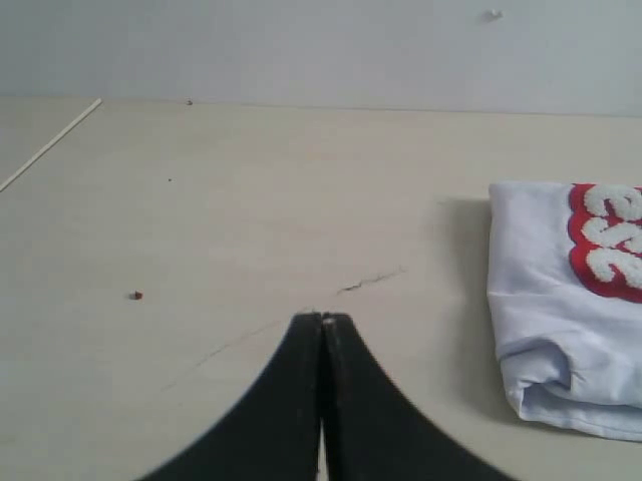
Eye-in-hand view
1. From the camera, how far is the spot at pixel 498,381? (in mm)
314mm.
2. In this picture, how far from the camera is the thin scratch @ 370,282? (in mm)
389mm.
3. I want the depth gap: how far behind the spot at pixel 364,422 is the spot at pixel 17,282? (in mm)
319mm.
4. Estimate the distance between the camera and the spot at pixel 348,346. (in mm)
97mm.
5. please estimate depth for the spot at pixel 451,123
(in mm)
631mm.
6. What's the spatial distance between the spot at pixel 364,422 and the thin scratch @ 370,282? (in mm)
319mm.
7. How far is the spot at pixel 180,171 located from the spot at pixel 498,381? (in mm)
374mm.
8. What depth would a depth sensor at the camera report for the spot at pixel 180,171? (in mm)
533mm.
